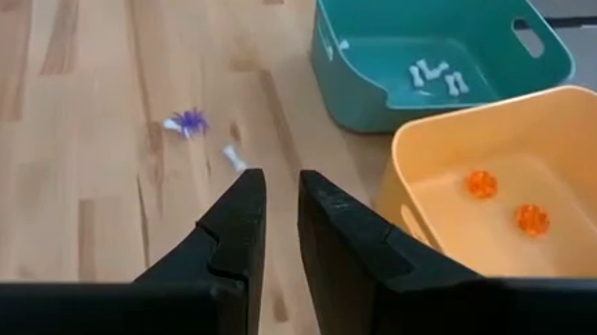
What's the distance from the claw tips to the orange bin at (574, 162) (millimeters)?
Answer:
approximately 359 millimeters
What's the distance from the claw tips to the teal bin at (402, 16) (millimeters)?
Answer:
approximately 386 millimeters
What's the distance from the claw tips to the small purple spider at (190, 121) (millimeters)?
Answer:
approximately 271 millimeters
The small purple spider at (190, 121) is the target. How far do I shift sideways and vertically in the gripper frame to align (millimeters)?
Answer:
60 millimeters left / 75 millimeters down
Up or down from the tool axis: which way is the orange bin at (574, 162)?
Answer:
down
